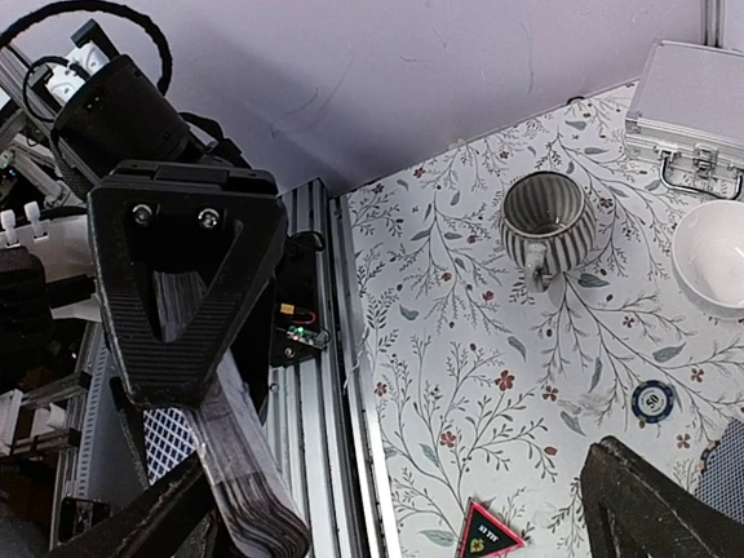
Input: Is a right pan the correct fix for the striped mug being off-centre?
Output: yes
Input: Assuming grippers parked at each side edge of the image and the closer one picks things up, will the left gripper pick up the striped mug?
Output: no
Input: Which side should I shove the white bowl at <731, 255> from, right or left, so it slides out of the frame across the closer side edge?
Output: left
